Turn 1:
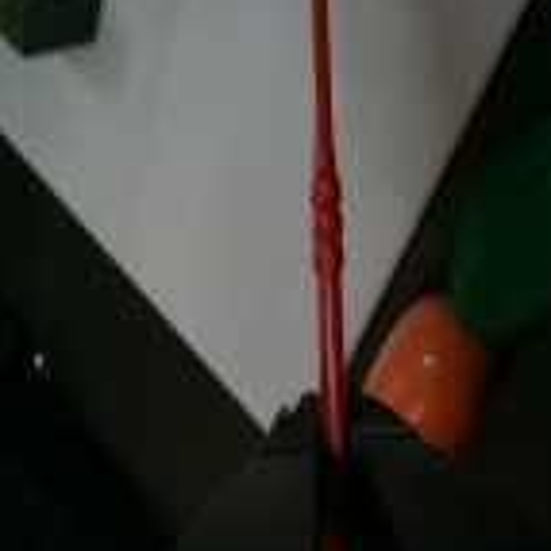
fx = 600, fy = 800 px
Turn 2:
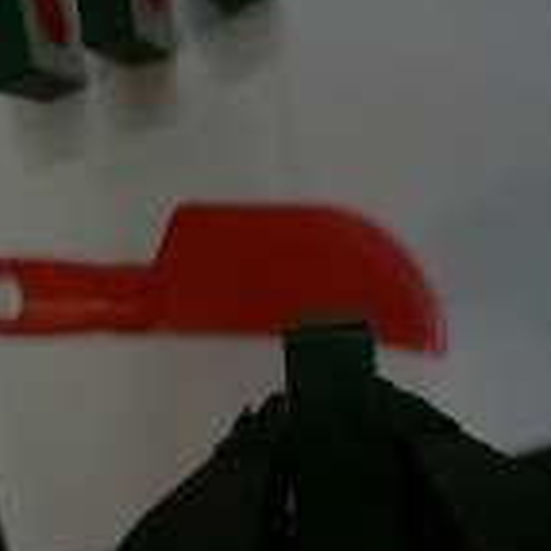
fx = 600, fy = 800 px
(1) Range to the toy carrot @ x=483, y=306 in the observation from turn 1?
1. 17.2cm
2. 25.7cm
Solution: 1
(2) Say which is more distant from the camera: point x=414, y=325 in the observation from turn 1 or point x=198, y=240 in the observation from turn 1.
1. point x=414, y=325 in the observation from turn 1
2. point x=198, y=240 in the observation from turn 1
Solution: 2
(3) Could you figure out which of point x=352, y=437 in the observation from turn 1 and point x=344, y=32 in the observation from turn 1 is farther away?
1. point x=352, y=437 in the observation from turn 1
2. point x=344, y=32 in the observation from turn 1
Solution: 2
